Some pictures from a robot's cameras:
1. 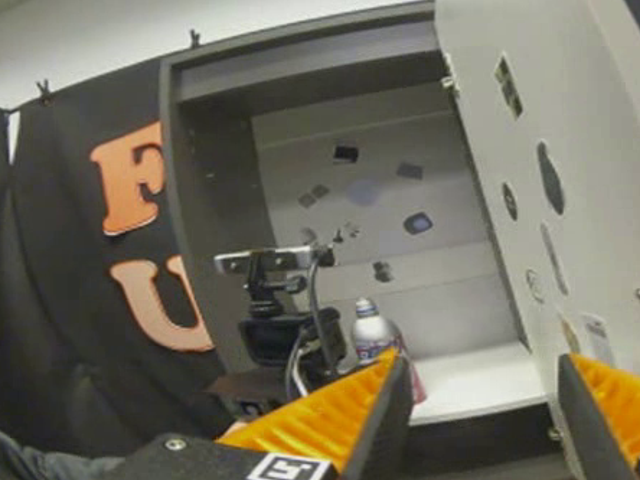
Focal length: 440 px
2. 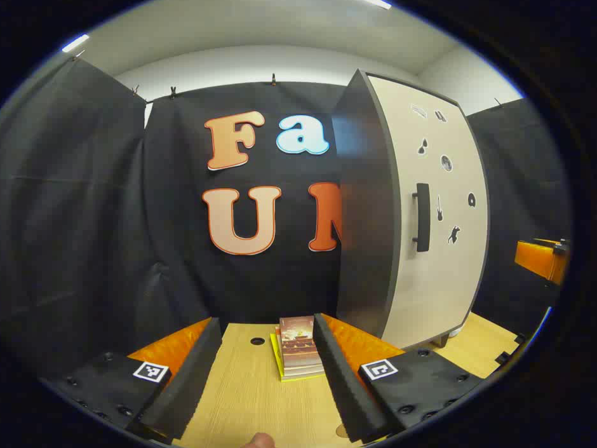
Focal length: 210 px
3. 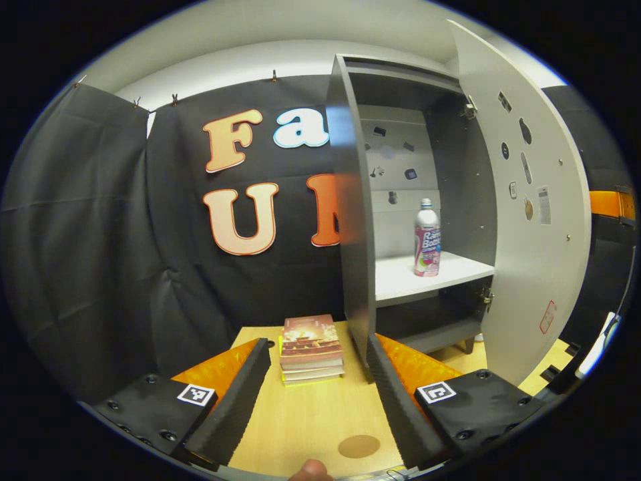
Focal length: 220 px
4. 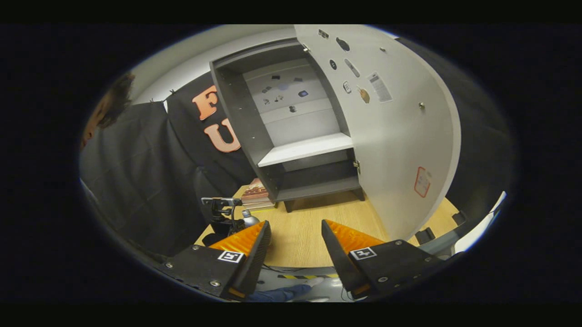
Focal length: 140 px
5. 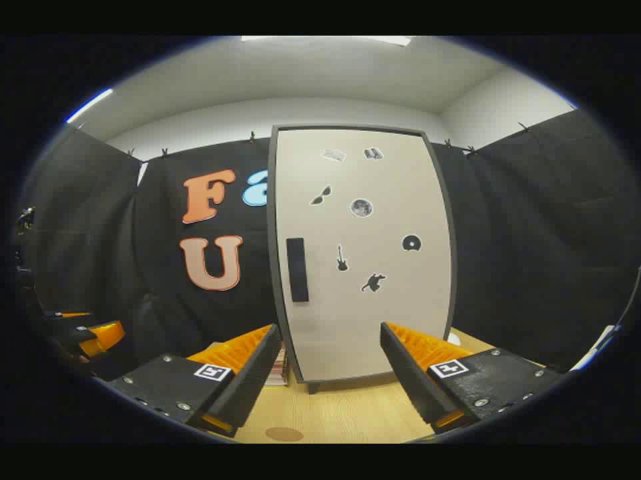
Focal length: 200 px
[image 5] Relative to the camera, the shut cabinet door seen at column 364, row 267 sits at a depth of 401 mm.
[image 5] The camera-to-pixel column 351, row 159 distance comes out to 406 mm.
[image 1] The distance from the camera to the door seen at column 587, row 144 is 156 mm.
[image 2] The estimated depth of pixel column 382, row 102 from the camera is 352 mm.
